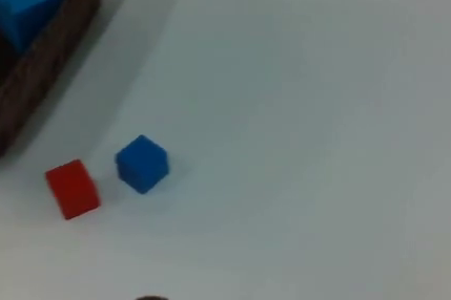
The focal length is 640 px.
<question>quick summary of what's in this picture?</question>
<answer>A red cube and a blue cube sit on a plain pale surface, with part of a dark brown container holding something blue at the top left and a small dark curved shape at the bottom edge.</answer>
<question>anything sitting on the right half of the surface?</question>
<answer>No, the right half of the surface is empty.</answer>
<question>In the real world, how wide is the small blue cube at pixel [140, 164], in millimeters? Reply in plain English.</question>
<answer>About 40mm, judging by the image.</answer>
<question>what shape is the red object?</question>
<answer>a cube</answer>
